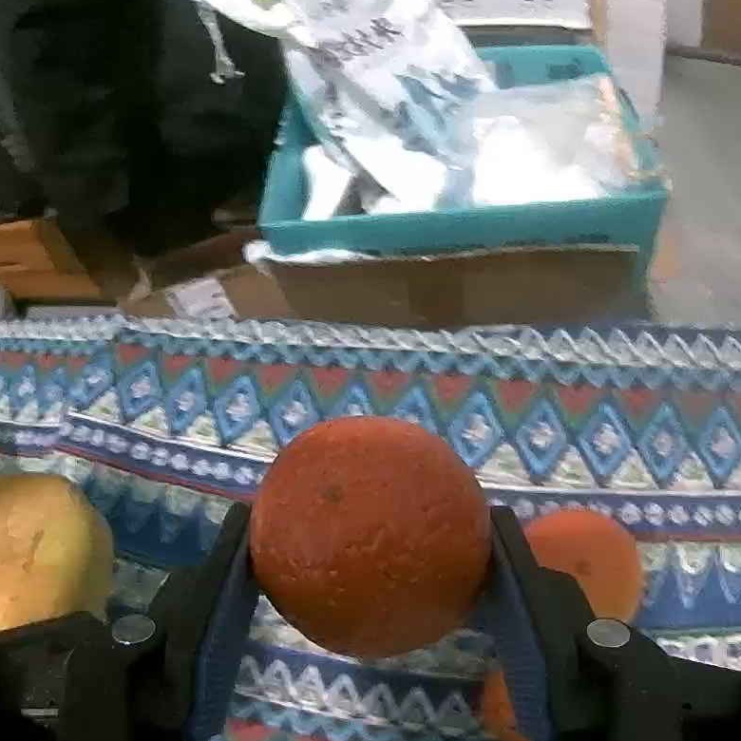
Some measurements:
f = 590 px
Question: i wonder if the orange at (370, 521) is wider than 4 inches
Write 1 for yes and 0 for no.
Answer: 0

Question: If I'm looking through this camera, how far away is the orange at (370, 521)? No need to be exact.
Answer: It's 9 centimeters away.

